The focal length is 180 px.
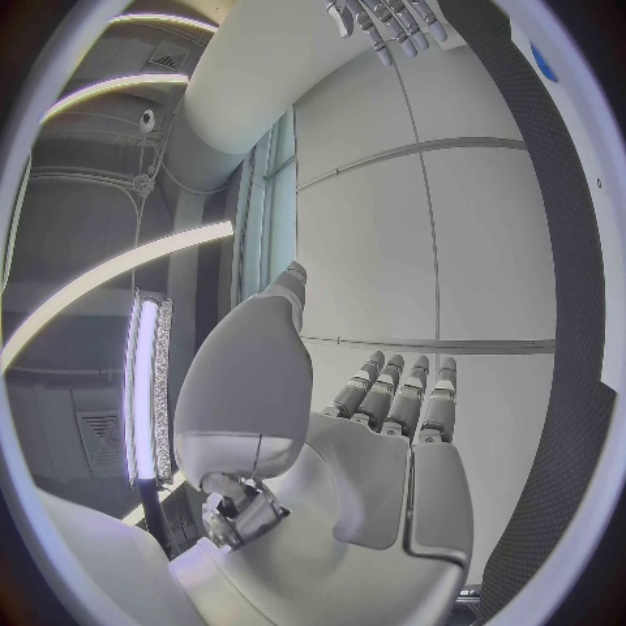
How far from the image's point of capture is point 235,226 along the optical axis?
1444 millimetres

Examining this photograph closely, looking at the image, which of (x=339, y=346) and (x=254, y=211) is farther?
(x=254, y=211)

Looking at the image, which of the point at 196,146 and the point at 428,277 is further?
the point at 196,146

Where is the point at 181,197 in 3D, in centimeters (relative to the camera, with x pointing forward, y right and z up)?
(118.7, -120.0, 85.4)

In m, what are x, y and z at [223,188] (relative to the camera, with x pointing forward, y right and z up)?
(1.519, -0.958, 1.066)

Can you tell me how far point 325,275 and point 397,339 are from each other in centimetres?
52.7

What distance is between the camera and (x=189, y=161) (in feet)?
3.28

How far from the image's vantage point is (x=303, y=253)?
1193 mm

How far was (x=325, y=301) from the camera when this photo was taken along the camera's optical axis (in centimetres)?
110.4

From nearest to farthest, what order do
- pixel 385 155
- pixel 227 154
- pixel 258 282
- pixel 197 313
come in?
pixel 385 155, pixel 227 154, pixel 197 313, pixel 258 282

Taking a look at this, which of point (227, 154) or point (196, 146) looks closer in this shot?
point (196, 146)

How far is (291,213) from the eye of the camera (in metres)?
1.55

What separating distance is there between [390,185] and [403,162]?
0.14m

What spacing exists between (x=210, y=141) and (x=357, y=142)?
106.8 centimetres

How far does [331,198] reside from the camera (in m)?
1.05

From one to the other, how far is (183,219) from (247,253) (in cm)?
67.5

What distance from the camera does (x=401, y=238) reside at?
824 mm

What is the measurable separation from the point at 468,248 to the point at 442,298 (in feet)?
0.78

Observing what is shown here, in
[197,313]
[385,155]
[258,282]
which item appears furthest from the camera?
[258,282]

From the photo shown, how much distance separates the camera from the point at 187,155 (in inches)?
37.36

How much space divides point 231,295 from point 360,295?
114.8 centimetres

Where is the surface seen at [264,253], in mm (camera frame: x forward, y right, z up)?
(1792, -550, 535)

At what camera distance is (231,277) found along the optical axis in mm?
1479
